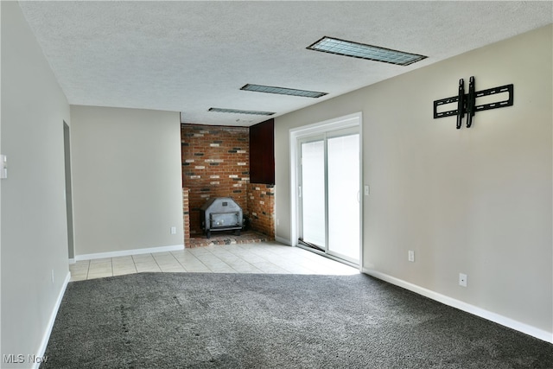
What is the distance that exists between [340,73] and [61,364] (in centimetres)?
333

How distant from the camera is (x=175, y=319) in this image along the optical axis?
3066mm

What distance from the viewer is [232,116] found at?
6215mm

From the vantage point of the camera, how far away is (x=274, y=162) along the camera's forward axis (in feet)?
21.6

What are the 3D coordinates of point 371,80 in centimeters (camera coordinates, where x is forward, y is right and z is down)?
(395, 104, -113)

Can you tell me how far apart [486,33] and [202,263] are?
4.08 metres

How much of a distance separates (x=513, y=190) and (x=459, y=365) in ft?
4.47

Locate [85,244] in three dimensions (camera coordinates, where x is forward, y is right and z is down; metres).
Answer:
(5.27, -2.77, 0.87)

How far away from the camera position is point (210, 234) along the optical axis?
672 centimetres

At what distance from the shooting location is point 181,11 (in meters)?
2.22

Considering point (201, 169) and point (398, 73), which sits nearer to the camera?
point (398, 73)

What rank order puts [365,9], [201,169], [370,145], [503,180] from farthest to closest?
1. [201,169]
2. [370,145]
3. [503,180]
4. [365,9]

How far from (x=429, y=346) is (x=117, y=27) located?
3061 mm

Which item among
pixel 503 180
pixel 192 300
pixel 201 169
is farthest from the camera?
pixel 201 169

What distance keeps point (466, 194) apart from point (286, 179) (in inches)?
134

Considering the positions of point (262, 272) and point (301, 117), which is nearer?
point (262, 272)

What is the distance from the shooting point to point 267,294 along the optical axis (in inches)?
144

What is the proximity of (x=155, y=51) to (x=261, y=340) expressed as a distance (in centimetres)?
239

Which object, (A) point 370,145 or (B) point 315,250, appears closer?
(A) point 370,145

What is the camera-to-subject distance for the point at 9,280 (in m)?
1.83

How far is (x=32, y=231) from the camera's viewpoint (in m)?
2.38

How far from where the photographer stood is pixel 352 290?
12.3 ft

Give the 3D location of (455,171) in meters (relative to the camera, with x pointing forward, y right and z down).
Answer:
(3.20, 1.58, -0.11)
